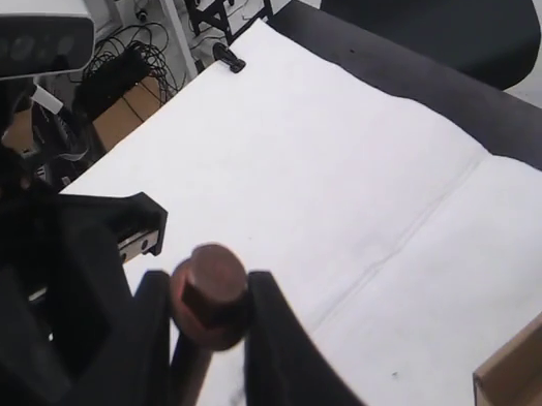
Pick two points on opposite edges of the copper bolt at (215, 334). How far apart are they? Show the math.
True size: about 1.3 cm
Endpoints: (180, 334), (243, 335)
Size in the image = sqrt((243 - 180)^2 + (335 - 334)^2) = 63 px
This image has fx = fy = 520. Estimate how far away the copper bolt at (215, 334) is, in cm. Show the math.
Distance from the camera = focal length * true size / size in the image = 520 * 1.3 / 63 = 10.7 cm
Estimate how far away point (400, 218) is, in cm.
45.8
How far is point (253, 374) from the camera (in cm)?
10.5
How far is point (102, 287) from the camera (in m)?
0.16
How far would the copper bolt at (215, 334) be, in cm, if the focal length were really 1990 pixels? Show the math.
Distance from the camera = focal length * true size / size in the image = 1990 * 1.3 / 63 = 41.1 cm
